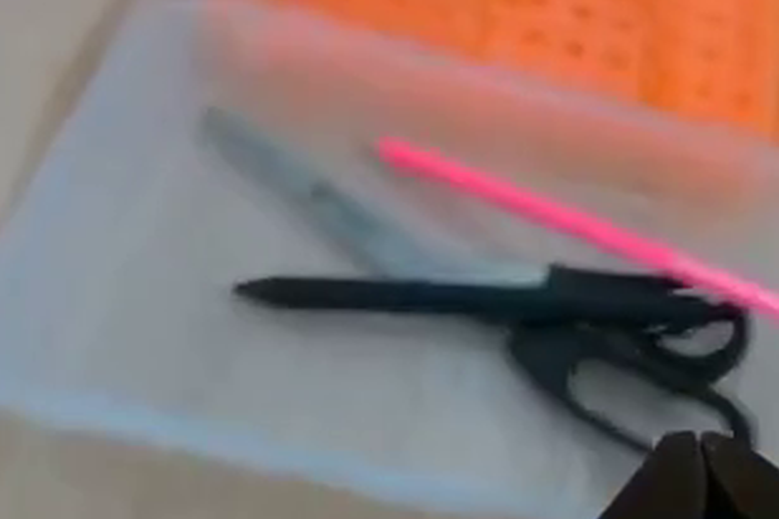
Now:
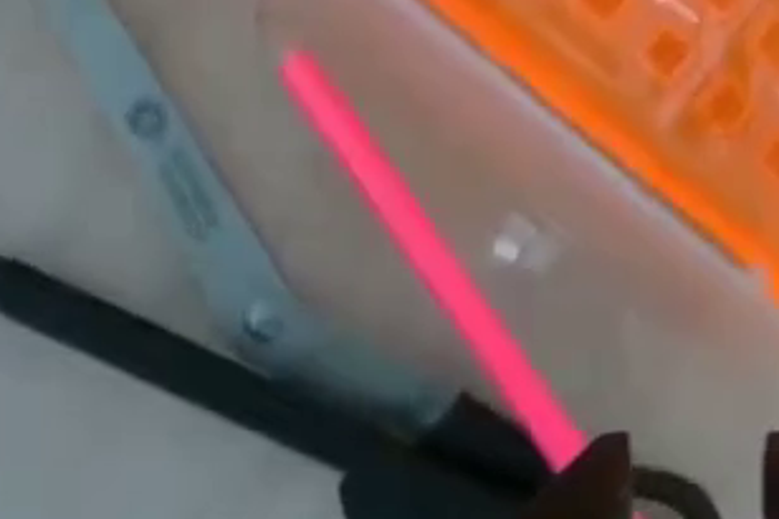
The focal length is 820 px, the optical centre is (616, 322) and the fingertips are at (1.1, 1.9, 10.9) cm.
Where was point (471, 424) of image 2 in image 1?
[566, 276]
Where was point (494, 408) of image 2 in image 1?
[577, 265]
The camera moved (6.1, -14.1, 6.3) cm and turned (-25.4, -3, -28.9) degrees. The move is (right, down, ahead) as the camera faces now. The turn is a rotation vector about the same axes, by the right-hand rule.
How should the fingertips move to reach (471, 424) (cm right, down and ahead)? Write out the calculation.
Match in image 1: (566, 276)
Lens distortion: small
With the camera's turn undone = (566, 276) rotated by (25.4, 3, 28.9) degrees = (736, -118)
Shift in y = -118 - 424 = -542 px
Pixels from centre = -118 - 322 = -440 px
Depth = (focal length * move down - pixels from centre * move ahead) / shift = (820 * (-14.1) - (-440) * 6.3) / (-542) = (-11562 - (-2772)) / (-542) = -8790 / (-542) = 16.2 cm
Right of the camera = (x - centre x) * depth / focal length = (471 - 616) * 16.2 / 820 = -2.9 cm
Down from the camera = (y - centre y) * depth / focal length = (424 - 322) * 16.2 / 820 = 2.0 cm
From the fingertips = (right, down, depth) - fingertips = (-2.9, 2.0, 16.2) - (1.1, 1.9, 10.9) = (-4.0, 0.1, 5.3) cm
Between the fingers? no
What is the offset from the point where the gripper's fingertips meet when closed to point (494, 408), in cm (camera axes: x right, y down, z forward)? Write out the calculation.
Match in image 1: (577, 265)
Lens distortion: small
With the camera's turn undone = (577, 265) rotated by (25.4, 3, 28.9) degrees = (753, -125)
Shift in y = -125 - 408 = -533 px
Pixels from centre = -125 - 322 = -447 px
Depth = (focal length * move down - pixels from centre * move ahead) / shift = (820 * (-14.1) - (-447) * 6.3) / (-533) = (-11562 - (-2816.1)) / (-533) = -8745.9 / (-533) = 16.4 cm
Right of the camera = (x - centre x) * depth / focal length = (494 - 616) * 16.4 / 820 = -2.4 cm
Down from the camera = (y - centre y) * depth / focal length = (408 - 322) * 16.4 / 820 = 1.7 cm
From the fingertips = (right, down, depth) - fingertips = (-2.4, 1.7, 16.4) - (1.1, 1.9, 10.9) = (-3.5, -0.2, 5.5) cm
Between the fingers? no
